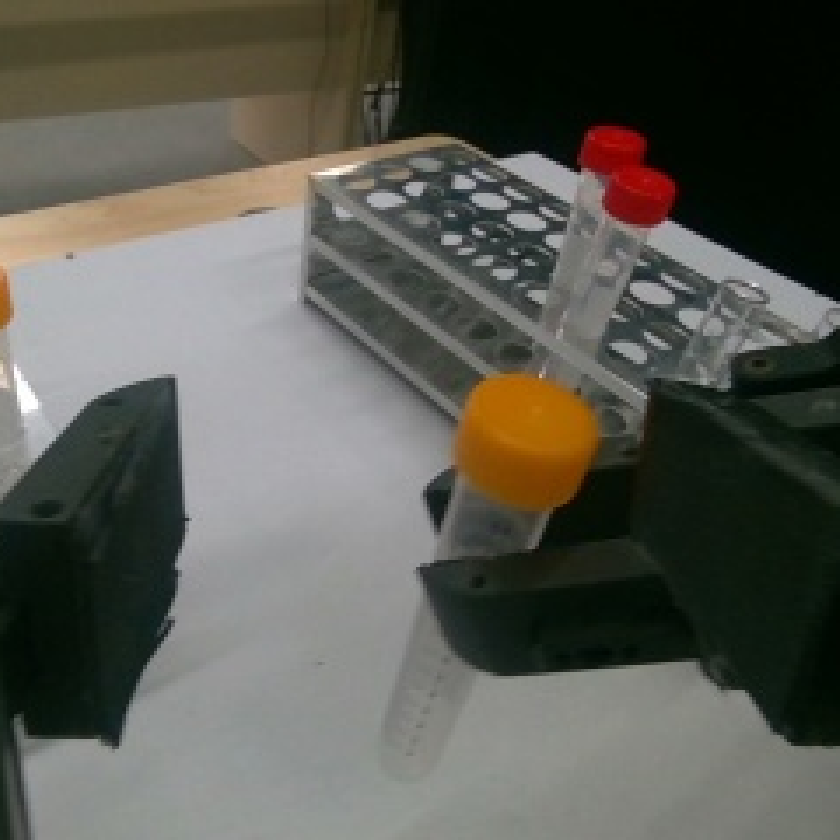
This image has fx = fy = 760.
Any idea how wide the orange cap at pixel x=530, y=428 is?
Around 0.8 in
To grasp the red screw cap at pixel x=638, y=190, what opening width is needed?
Around 0.8 in
